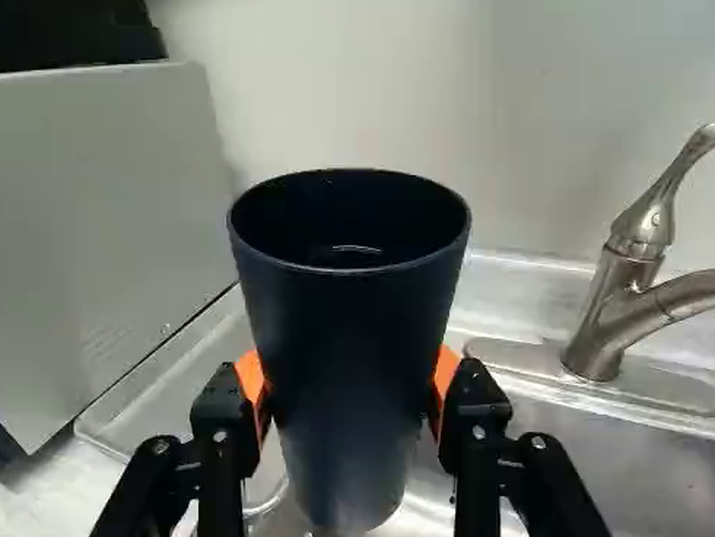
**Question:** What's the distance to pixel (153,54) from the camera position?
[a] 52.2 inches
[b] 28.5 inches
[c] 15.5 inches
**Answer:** [c] 15.5 inches

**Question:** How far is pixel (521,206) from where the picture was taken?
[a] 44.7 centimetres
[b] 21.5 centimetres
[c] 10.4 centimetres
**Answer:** [a] 44.7 centimetres

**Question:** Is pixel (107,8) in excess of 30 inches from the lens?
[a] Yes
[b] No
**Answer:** [b] No

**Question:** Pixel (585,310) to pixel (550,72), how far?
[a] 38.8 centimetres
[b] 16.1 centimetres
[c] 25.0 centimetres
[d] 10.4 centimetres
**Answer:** [c] 25.0 centimetres

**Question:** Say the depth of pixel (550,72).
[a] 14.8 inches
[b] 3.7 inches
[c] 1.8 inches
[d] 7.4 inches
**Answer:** [a] 14.8 inches

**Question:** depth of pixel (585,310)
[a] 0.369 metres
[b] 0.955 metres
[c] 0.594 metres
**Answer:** [a] 0.369 metres

